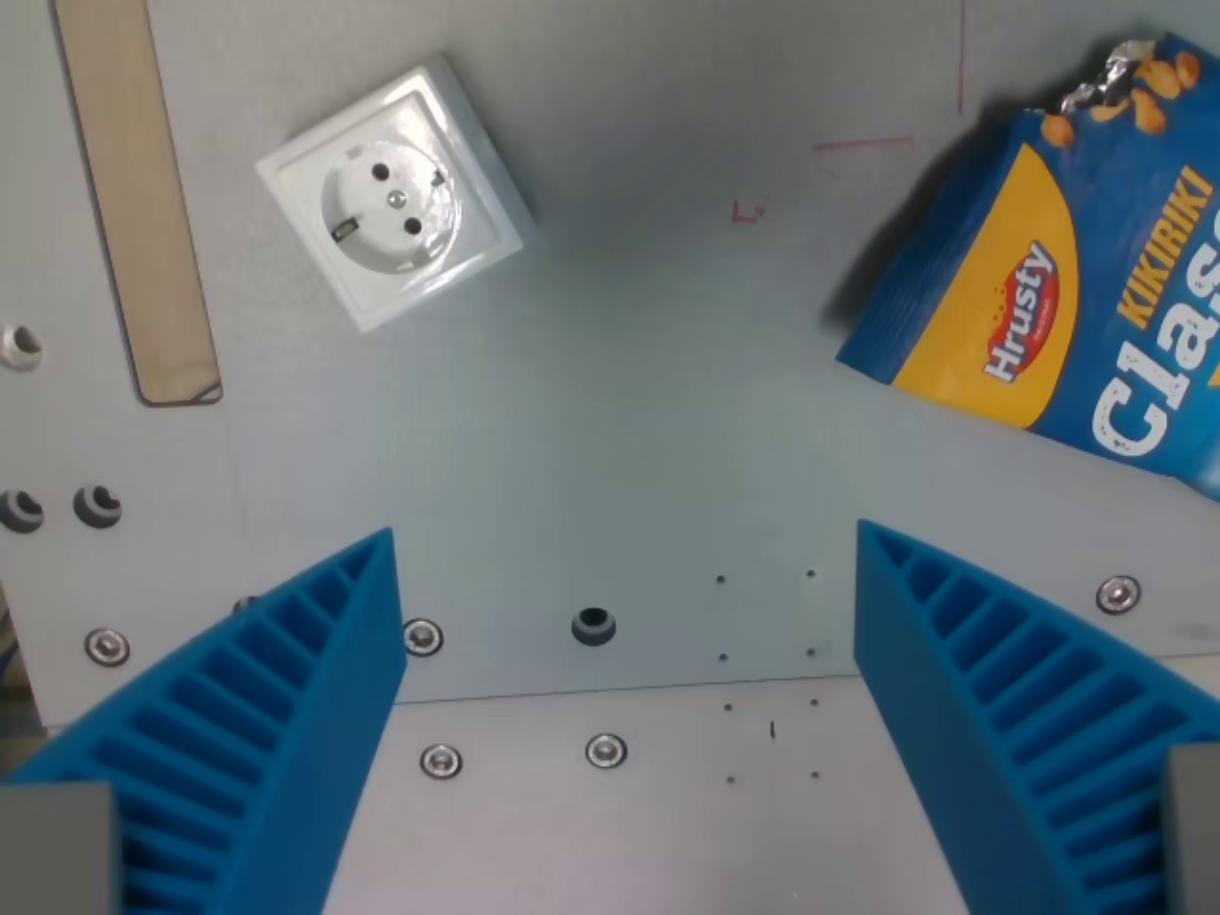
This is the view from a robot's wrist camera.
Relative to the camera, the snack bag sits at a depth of 0.39 m.
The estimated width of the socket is 0.07 m.
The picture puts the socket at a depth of 0.37 m.
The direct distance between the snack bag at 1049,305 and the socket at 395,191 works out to 0.22 m.
